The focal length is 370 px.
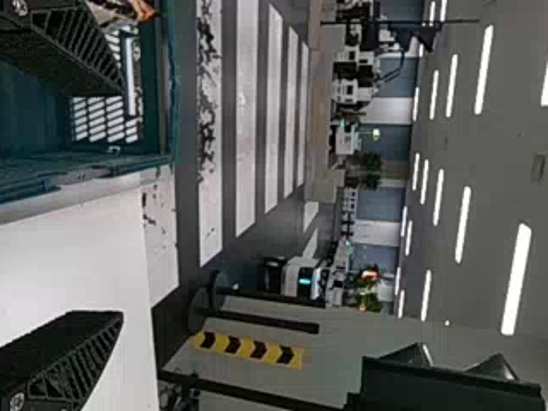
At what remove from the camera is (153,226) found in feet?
6.752

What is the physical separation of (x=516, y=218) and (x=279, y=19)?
340.2cm

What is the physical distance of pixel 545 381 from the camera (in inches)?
91.28

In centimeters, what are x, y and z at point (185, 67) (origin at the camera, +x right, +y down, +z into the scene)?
(-54.2, -84.5, 224.9)

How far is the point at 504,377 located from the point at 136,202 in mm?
1790

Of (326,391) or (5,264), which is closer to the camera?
(5,264)

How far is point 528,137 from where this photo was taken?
3901mm

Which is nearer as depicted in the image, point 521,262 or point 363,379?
point 363,379

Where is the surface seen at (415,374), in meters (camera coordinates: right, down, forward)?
(0.618, 0.742, 1.641)

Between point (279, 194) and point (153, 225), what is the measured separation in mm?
3011

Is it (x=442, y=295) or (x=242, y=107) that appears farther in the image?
(x=442, y=295)

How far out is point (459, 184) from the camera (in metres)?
6.652

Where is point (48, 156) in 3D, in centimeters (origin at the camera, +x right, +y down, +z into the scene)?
(-25.6, -5.5, 41.1)

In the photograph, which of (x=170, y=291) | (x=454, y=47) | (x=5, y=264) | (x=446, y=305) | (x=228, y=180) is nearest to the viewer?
(x=5, y=264)

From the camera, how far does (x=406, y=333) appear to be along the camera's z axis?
9.315ft

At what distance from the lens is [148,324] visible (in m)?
0.695

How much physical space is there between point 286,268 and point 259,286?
15.46 inches

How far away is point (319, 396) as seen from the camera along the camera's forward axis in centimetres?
244.6

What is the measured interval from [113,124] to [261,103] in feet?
11.368

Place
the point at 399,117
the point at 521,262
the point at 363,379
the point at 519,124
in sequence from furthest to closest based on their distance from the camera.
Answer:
the point at 399,117 → the point at 519,124 → the point at 521,262 → the point at 363,379

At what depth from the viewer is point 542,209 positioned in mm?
3458

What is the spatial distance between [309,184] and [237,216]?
365.9 centimetres

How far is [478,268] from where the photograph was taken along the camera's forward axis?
517.6cm
